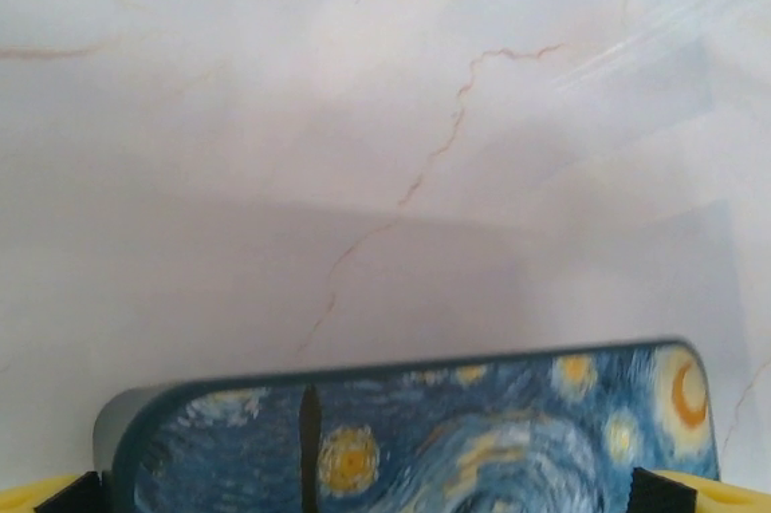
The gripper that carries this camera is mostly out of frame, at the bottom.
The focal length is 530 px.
Fingertips to the box at (435, 505), what's the distance in m? Leave out the unit. Answer: 0.022
